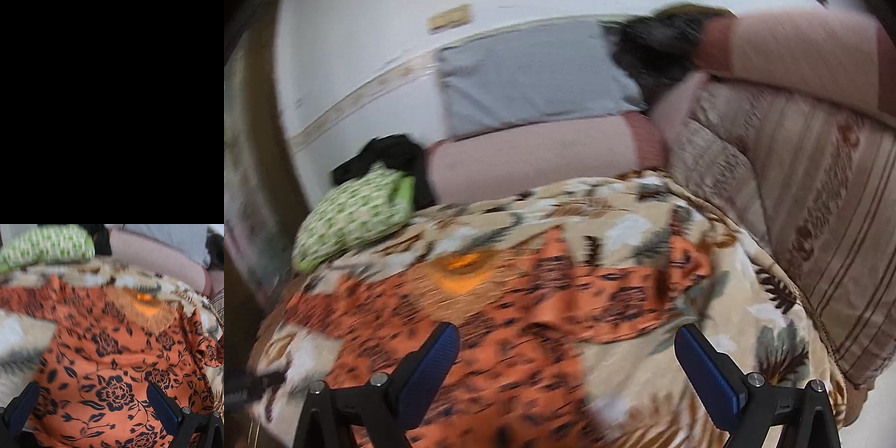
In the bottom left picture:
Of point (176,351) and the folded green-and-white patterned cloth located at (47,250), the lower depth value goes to point (176,351).
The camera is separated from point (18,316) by twenty-eight centimetres.
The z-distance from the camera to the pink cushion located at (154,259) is fifty-six centimetres.
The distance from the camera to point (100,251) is fifty-four centimetres.
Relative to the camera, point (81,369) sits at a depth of twenty-three centimetres.
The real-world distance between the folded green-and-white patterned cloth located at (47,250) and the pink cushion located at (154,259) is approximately fifty-three centimetres.
